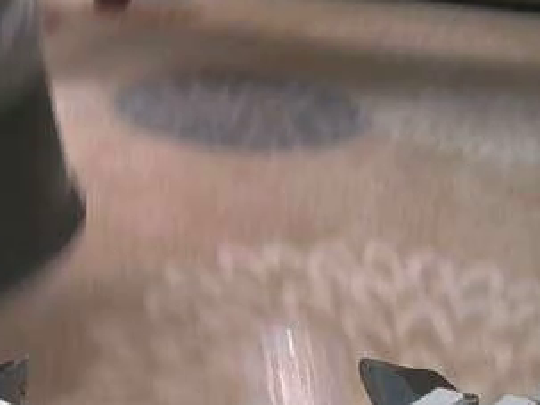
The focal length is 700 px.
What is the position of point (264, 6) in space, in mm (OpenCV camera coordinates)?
(-18, -495, 1784)

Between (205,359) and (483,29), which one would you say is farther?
(483,29)

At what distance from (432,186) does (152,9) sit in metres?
1.042

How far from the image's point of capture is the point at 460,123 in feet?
3.367

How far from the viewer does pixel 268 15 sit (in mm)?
1684

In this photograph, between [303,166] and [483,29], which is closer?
[303,166]

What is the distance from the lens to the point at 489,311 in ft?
1.908

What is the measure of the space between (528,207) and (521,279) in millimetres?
162

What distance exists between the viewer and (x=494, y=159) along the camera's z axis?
2.952ft

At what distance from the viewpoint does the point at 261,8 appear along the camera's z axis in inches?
69.07

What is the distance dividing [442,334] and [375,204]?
227 millimetres

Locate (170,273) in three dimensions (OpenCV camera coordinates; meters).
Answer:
(-0.084, 0.060, 0.580)

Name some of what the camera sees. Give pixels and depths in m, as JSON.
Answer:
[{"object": "bottle", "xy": [294, 373], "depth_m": 0.481}]

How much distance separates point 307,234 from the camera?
0.668 metres

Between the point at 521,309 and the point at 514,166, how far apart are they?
1.098ft

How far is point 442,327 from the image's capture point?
1.820 ft

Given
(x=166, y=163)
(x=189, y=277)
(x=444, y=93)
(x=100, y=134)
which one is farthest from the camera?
(x=444, y=93)

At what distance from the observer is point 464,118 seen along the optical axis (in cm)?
104.5
